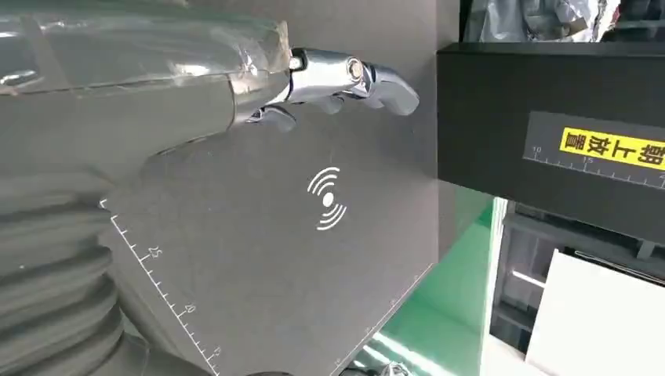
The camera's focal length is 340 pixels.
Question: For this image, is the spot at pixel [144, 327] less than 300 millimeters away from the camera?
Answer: yes

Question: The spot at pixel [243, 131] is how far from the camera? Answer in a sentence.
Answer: The estimated depth of the spot at pixel [243, 131] from the camera is 206 millimeters.

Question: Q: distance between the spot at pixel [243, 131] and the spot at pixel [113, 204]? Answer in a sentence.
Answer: The segment joining the spot at pixel [243, 131] and the spot at pixel [113, 204] has a length of 80 millimeters.

